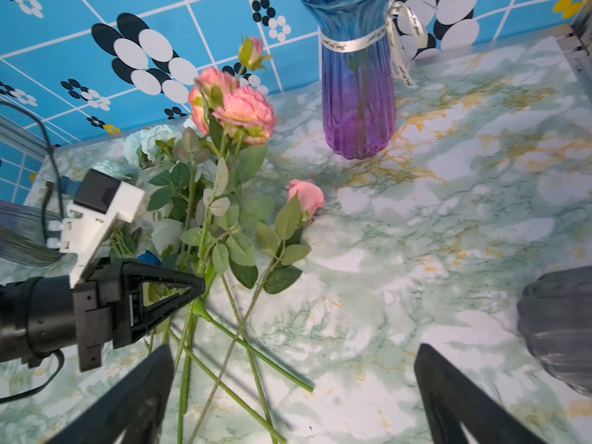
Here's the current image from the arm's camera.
### What is the distance between the pink flowers @ column 244, row 112 and the surface at column 533, row 315, measured point to point (inches)? Format: JSON
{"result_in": 13.3}

### The pink flowers @ column 244, row 112: less than 20 inches from camera? Format: JSON
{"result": true}

### Looking at this photo, what's the depth of the surface at column 107, row 230 (inches)? Format: JSON
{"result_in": 8.1}

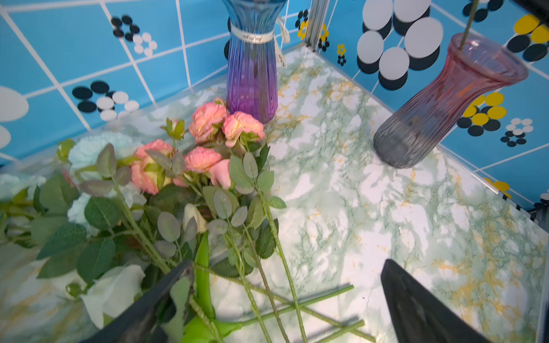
### What is the distance between the cream rosebud @ column 112, row 291 and the surface at column 258, row 55, measured point to point (inches)? Format: JSON
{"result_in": 12.9}

### The cream rosebud @ column 112, row 291: less than 6 inches from camera? Format: JSON
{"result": false}

### Looking at this photo, what's the depth of the surface at column 400, row 41 (inches)? Format: JSON
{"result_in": 19.3}

